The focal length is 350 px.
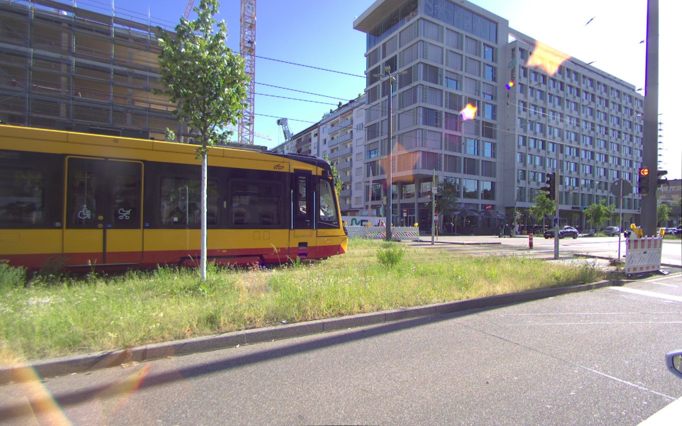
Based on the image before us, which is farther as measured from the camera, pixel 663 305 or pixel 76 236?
pixel 76 236

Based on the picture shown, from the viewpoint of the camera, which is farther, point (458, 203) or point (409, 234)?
point (458, 203)

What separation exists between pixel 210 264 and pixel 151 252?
1450mm

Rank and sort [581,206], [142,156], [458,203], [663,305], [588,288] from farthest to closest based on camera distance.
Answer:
[581,206] > [458,203] > [142,156] > [588,288] > [663,305]

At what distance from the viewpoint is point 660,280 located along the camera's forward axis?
29.7 feet

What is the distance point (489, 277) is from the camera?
7638 mm

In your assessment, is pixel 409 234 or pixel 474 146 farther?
pixel 474 146

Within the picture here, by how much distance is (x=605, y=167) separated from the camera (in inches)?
2930

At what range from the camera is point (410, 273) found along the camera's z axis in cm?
827

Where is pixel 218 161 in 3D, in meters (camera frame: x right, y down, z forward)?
(-3.32, -1.37, 9.26)

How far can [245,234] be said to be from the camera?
9575mm

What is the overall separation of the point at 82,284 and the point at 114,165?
2676mm

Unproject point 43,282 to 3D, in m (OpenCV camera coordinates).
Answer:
(-6.40, 1.37, 7.45)

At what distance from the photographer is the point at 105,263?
8113mm

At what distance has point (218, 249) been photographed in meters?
9.25

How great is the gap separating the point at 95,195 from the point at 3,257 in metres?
2.04

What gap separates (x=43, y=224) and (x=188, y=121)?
4.22 metres

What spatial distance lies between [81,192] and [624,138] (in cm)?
10122

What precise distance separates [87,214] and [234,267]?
3709 mm

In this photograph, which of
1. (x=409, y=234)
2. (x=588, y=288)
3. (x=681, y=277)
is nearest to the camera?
(x=588, y=288)

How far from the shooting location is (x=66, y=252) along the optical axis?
775cm

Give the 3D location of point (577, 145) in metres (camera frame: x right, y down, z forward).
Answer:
(45.89, -13.23, 68.67)

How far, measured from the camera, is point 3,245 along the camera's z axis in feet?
23.9
